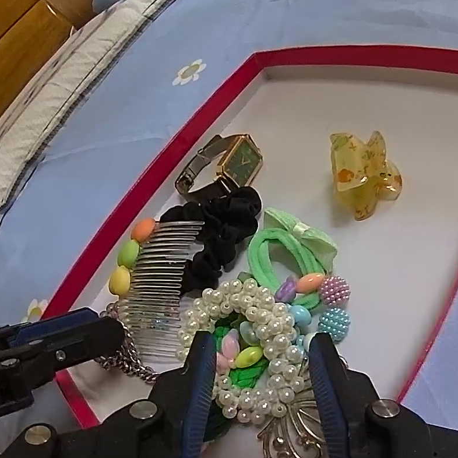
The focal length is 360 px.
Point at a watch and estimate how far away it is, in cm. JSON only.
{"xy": [240, 160], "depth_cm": 22.0}
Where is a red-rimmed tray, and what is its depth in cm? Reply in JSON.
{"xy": [441, 105], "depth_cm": 18.6}
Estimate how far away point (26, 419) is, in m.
0.21
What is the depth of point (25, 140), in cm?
48.1
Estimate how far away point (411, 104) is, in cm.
19.8
